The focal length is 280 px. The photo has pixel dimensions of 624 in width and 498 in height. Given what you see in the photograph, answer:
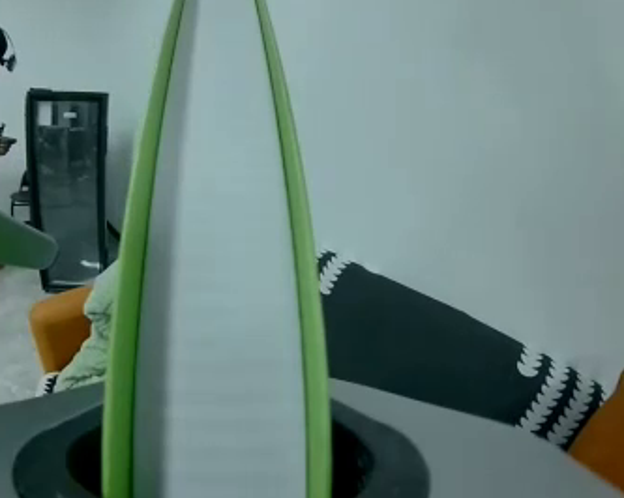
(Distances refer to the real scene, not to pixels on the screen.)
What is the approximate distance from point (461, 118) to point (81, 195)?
1.425 metres

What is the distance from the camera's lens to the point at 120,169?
1.433 meters

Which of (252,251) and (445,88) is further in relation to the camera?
(445,88)

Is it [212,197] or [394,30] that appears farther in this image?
[394,30]

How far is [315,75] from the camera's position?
0.665 meters

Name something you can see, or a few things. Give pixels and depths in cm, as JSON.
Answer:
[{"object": "book", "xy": [216, 257], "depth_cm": 7.2}]

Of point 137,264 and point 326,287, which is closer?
point 137,264

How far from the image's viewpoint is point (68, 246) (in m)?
1.052

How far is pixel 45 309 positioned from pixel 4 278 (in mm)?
1316

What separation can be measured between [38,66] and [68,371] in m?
2.195

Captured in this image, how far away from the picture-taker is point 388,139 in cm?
61.8

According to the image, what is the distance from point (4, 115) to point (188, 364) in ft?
8.155

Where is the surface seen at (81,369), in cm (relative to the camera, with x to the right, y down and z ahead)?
(-46.4, 27.4, 44.5)

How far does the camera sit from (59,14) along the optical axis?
3.530 feet

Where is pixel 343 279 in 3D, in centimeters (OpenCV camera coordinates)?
(7.6, 7.3, 69.6)

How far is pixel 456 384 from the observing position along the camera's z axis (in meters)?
0.561

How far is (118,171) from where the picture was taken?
4.757 ft

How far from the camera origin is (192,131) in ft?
0.257
